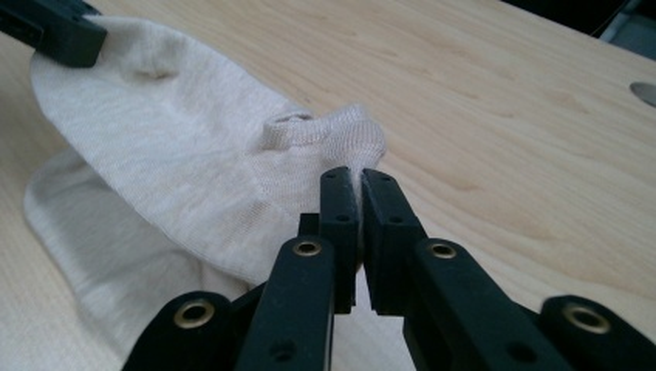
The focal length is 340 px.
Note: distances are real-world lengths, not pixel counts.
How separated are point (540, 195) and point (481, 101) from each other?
101 mm

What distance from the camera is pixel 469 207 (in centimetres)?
20.5

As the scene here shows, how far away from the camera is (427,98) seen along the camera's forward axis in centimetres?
27.8

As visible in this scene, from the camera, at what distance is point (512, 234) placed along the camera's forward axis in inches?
7.72

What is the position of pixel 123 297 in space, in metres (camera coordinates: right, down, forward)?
(-0.087, 0.048, 0.142)

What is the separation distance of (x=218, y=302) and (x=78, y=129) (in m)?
0.105

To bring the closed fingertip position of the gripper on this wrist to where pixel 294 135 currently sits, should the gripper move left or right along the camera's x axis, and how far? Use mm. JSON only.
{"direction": "left", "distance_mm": 20}

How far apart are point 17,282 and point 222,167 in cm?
12.3

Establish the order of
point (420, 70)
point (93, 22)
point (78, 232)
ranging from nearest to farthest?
1. point (93, 22)
2. point (78, 232)
3. point (420, 70)

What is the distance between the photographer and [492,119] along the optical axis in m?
0.267

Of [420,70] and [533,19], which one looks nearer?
[420,70]

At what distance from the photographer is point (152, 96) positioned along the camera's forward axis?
0.150m

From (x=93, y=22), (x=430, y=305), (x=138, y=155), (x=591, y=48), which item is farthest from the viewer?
(x=591, y=48)

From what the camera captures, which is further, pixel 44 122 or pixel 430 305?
pixel 44 122

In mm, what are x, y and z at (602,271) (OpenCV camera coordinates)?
(154, 48, 186)

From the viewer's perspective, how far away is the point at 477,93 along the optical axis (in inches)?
11.43

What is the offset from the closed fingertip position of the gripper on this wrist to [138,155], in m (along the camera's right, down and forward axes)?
(-0.075, -0.017, 0.005)

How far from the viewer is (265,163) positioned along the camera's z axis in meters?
0.111

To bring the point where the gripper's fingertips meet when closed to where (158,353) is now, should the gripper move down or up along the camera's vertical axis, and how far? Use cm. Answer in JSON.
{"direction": "down", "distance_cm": 1.9}

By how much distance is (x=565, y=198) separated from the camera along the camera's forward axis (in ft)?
0.721

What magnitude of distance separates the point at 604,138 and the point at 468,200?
0.512ft

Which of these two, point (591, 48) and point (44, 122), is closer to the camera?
point (44, 122)

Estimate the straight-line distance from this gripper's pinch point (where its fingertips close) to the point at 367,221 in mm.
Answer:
23

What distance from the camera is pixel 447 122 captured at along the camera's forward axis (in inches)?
10.20

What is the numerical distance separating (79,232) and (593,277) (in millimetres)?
273

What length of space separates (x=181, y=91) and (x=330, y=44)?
0.203 meters

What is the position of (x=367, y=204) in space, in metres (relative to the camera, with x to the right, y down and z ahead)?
(0.011, 0.005, 0.091)
